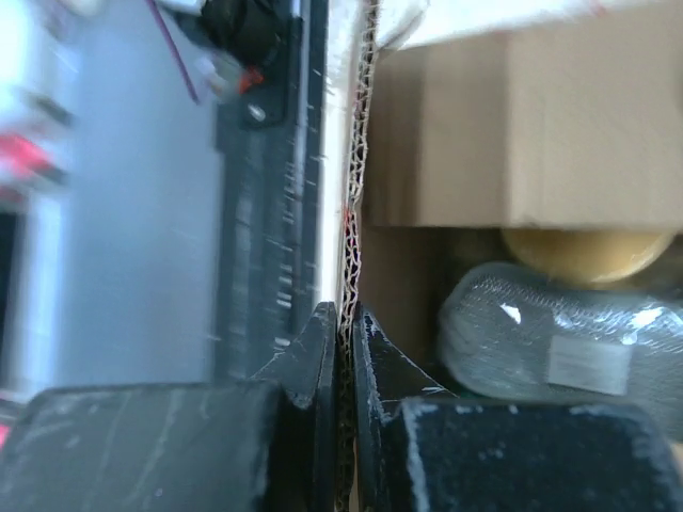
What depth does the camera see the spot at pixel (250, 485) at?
~1.2 inches

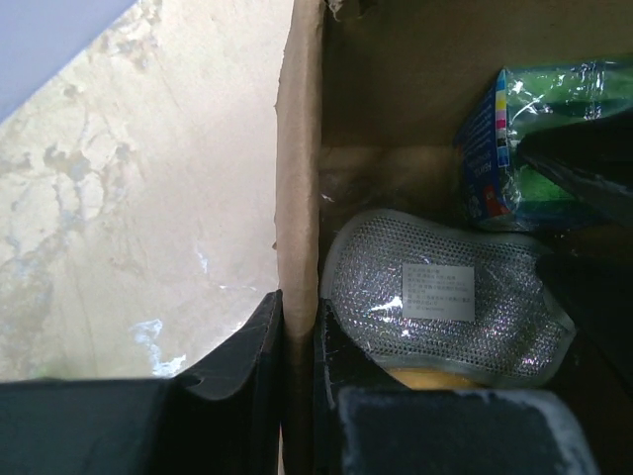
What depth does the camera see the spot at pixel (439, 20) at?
~5.3 inches

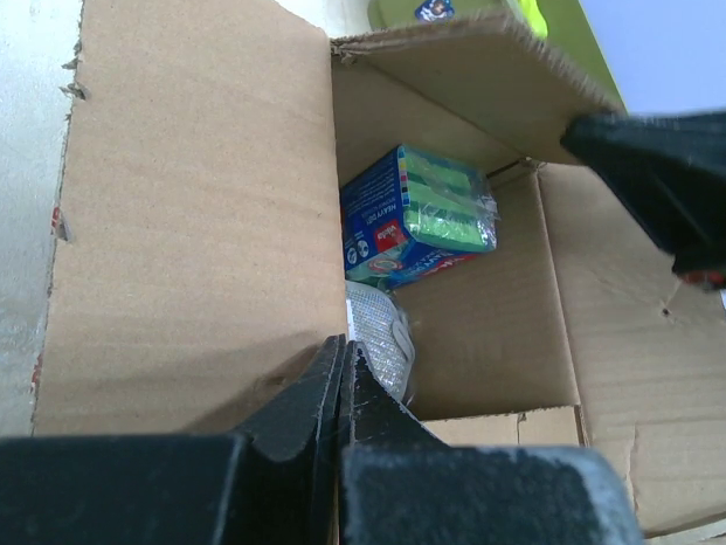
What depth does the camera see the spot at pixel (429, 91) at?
~8.8 inches

